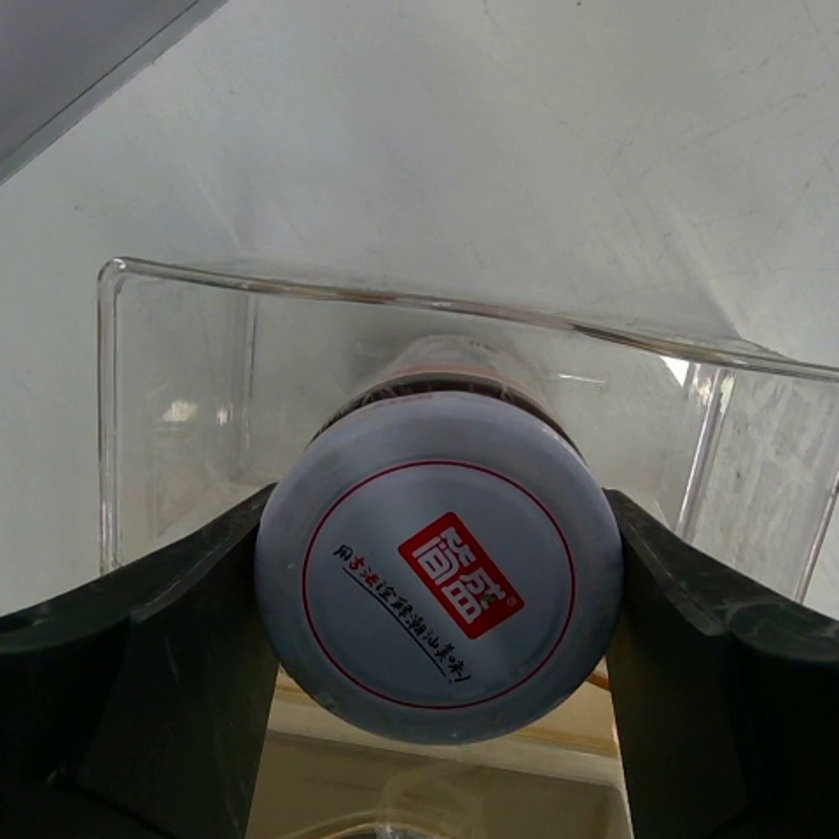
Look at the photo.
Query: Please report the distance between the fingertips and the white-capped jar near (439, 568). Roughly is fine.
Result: 5 centimetres
